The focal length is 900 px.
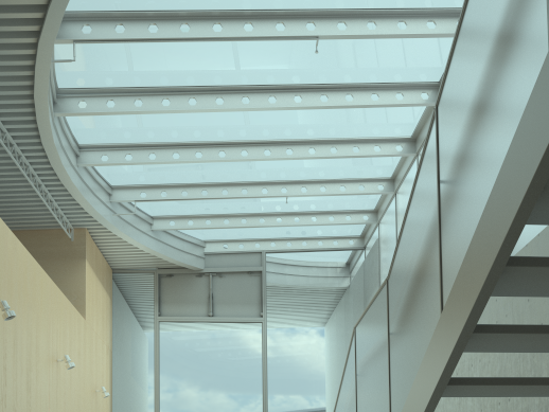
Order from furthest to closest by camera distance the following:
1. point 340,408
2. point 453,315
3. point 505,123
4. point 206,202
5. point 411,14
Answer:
point 206,202
point 411,14
point 340,408
point 453,315
point 505,123

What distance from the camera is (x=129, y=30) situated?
9.33 metres

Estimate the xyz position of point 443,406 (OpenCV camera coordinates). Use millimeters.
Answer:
(1992, 2324, 10395)

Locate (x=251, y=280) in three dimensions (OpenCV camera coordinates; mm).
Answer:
(-436, 1406, 17422)

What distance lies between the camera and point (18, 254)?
993 cm

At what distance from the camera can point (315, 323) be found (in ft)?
56.3

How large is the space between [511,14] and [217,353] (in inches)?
561

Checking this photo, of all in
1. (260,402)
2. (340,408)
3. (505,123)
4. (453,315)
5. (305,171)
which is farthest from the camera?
(260,402)

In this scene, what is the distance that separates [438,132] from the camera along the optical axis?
423 centimetres

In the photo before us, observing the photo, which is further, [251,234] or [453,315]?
[251,234]

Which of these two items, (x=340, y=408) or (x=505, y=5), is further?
(x=340, y=408)

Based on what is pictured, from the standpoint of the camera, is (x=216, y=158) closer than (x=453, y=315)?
No

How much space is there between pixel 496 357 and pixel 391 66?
3795 mm

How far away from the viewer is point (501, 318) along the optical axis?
27.0 feet

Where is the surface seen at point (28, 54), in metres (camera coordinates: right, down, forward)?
(-2.19, -1.28, 9.02)

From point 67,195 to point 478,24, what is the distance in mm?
9993

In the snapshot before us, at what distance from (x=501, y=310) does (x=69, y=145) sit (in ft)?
20.5

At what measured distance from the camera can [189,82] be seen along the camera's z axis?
35.5 feet

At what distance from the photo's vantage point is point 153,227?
15.8 meters

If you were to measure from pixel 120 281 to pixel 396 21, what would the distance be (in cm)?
931

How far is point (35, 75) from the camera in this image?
30.1 feet

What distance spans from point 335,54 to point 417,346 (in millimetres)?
6227

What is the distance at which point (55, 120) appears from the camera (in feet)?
36.1
